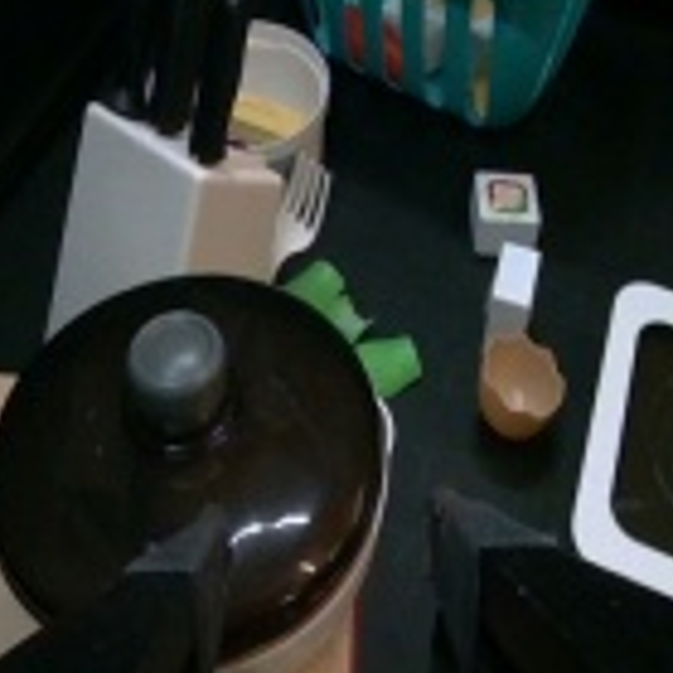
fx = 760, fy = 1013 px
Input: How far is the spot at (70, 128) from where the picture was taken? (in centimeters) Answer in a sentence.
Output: The z-distance from the camera to the spot at (70, 128) is 57.7 cm.
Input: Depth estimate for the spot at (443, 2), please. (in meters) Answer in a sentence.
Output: Along the camera's viewing axis, the spot at (443, 2) is 0.517 m out.
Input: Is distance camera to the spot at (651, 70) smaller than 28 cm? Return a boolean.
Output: false
